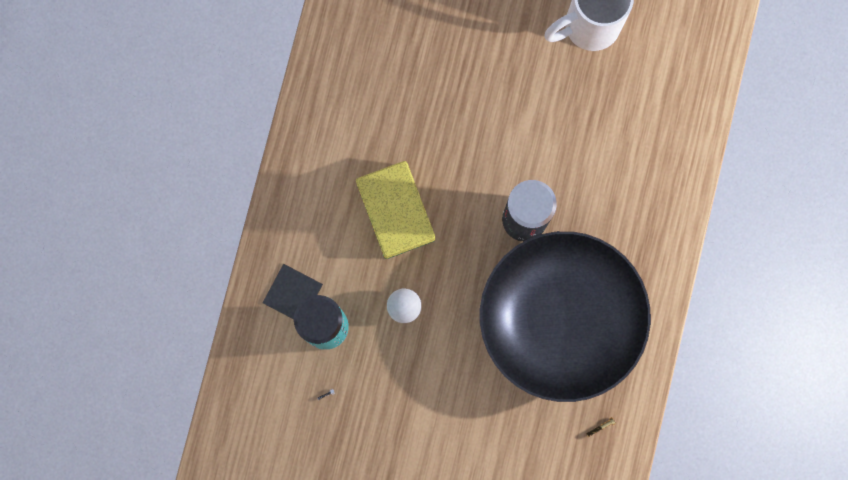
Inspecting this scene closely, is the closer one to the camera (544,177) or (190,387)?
(544,177)

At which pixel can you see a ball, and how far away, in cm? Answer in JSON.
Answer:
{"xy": [404, 305], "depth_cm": 172.2}

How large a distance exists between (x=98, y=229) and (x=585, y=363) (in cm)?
120.7

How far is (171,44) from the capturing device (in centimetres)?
270.7

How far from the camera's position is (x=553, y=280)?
176.0cm

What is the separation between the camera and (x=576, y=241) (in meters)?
1.73

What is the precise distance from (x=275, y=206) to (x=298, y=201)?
2.8 centimetres

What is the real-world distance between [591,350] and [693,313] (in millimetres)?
939

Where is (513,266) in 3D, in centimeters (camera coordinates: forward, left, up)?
(173.9, -10.3, -3.1)

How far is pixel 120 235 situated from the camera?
2.67 m

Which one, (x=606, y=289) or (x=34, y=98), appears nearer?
(x=606, y=289)

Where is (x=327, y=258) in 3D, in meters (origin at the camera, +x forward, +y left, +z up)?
(1.769, 0.113, -0.022)

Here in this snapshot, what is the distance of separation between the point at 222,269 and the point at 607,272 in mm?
1074

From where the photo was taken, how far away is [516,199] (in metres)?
1.64

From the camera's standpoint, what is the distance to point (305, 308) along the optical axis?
5.339ft

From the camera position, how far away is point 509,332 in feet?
5.73

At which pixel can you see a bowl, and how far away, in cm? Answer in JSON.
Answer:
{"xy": [565, 316], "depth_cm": 175.6}

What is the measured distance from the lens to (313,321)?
162.6 centimetres

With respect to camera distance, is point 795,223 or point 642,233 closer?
point 642,233
